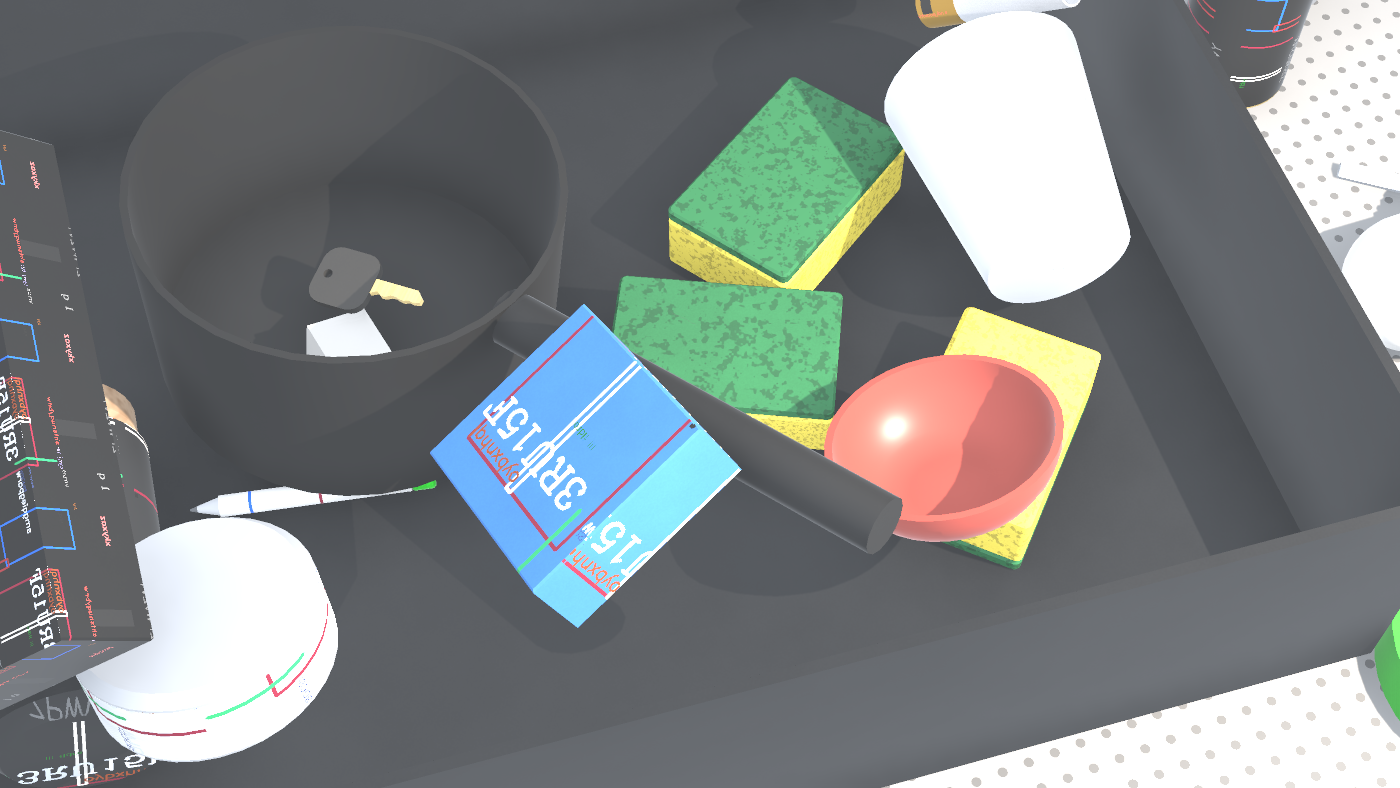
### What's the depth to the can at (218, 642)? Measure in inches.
Roughly 24.8 inches.

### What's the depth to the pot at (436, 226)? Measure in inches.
Roughly 33.6 inches.

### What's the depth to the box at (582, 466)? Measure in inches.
Roughly 25.5 inches.

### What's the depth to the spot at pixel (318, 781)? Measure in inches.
Roughly 28.4 inches.

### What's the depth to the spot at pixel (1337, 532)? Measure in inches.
Roughly 25.4 inches.

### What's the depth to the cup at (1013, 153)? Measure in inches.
Roughly 30.1 inches.

